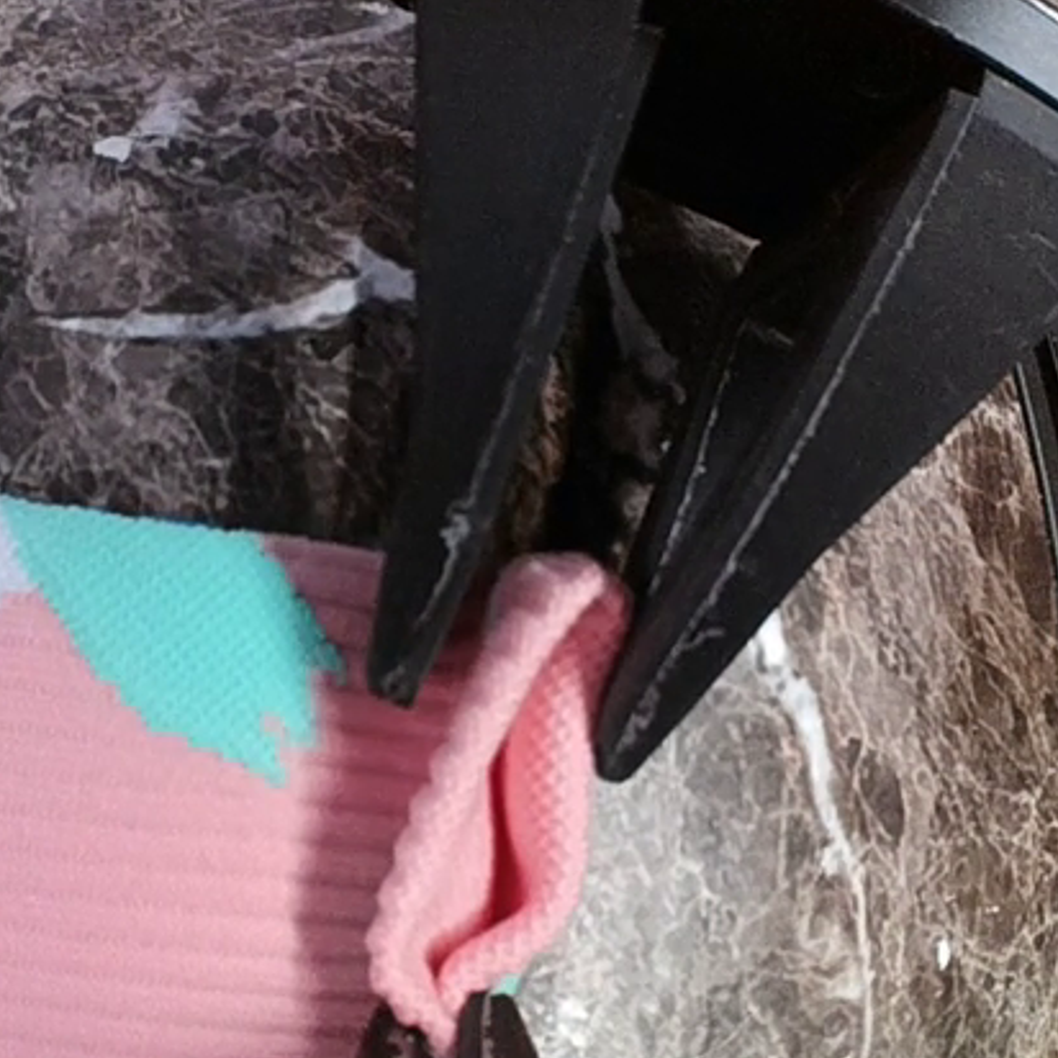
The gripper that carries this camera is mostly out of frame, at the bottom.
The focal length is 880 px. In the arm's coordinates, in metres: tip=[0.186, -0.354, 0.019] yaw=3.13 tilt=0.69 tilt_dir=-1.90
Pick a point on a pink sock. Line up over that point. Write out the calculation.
Pink sock: pixel (1, 894)
Going straight down, the gripper lands at: (429, 1012)
Offset right in the image ≈ -0.051 m
Offset up in the image ≈ 0.015 m
Image right, in the arm's axes = (cos(yaw), sin(yaw)) = (cos(3.13), sin(3.13)) = (-1.000, 0.012)
Image up, in the arm's axes = (-sin(yaw), cos(yaw)) = (-0.012, -1.000)
Move = offset right × image right + offset up × image up = -0.051 × (-1.000, 0.012) + 0.015 × (-0.012, -1.000) = (0.051, -0.016) m
Target = tip + move = (0.186, -0.354) + (0.051, -0.016) = (0.237, -0.370) m
Distance to move = √(0.051² + (-0.016)²) = 0.053 m
Lined up before the move (within 0.02 m)? 0.053 ≥ 0.02, so no
